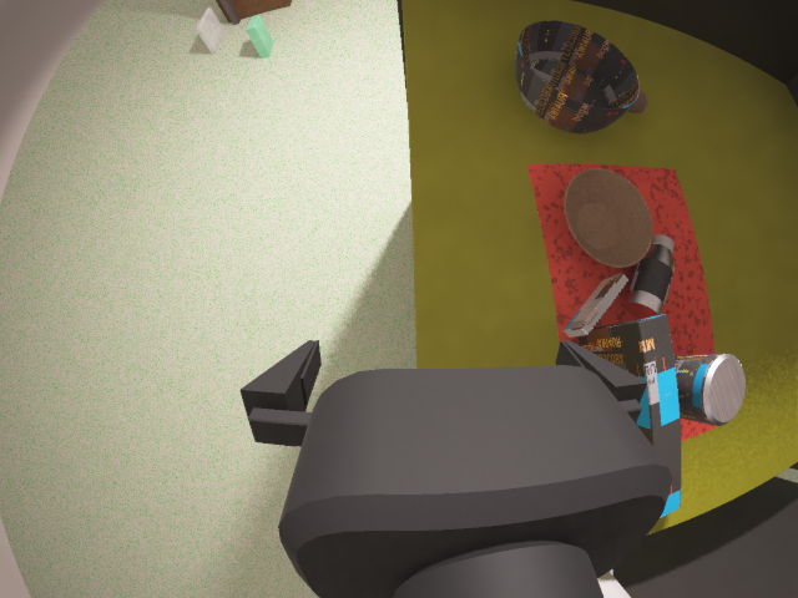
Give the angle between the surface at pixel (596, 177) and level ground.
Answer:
53 degrees
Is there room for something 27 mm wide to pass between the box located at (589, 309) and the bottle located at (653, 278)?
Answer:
no
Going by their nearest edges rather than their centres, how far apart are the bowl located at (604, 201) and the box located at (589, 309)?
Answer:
6 mm
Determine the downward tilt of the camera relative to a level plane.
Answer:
80 degrees
